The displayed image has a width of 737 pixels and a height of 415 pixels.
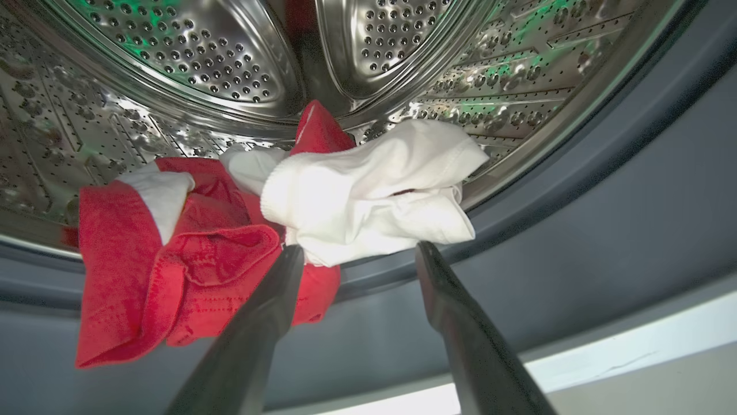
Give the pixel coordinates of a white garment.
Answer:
(369, 196)

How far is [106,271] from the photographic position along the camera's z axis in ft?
0.400

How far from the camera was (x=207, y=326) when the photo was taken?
122 mm

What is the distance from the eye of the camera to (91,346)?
0.106 metres

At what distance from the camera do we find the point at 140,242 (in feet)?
0.454

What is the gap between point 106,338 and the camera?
107 millimetres

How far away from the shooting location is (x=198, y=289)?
128 millimetres

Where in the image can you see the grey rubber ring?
[576, 259]
